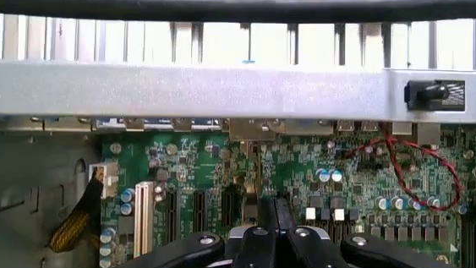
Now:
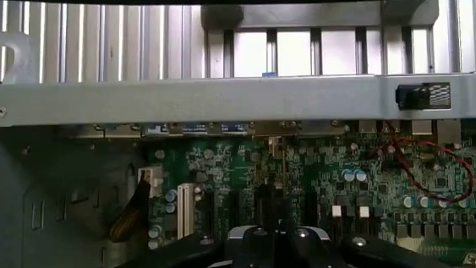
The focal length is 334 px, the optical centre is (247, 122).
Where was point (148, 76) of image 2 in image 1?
[104, 57]
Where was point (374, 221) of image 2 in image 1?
[348, 223]
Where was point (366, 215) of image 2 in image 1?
[341, 217]
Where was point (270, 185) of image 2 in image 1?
[240, 185]
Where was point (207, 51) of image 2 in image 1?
[173, 31]
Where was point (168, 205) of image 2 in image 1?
[124, 206]
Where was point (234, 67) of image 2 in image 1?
[203, 50]
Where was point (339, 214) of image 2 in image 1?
[313, 216]
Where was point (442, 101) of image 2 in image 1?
[455, 102]
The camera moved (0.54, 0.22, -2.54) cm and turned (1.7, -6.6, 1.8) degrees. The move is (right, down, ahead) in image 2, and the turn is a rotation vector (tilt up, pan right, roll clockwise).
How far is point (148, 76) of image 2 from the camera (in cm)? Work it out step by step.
In image 1: (104, 57)
Lens distortion: small
Without the rotation = (104, 57) rotated by (-1.7, 6.6, -1.8) degrees = (146, 73)
Disparity in y = 73 − 76 = -3 px, too small to triangulate
Depth ≈ 30.0 cm
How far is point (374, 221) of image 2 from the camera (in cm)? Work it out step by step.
In image 1: (348, 223)
Lens distortion: small
Without the rotation = (348, 223) rotated by (-1.7, 6.6, -1.8) degrees = (396, 235)
Disparity in x = 396 − 374 = 22 px
Pixels from centre = 396 − 247 = 149 px
Depth = (focal length × move right − pixels from centre × move ahead) / disparity = (334 × 0.54 − 149 × (-2.54)) / 22 = (180.36 − (-378.46)) / 22 = 558.82 / 22 = 25.4 cm
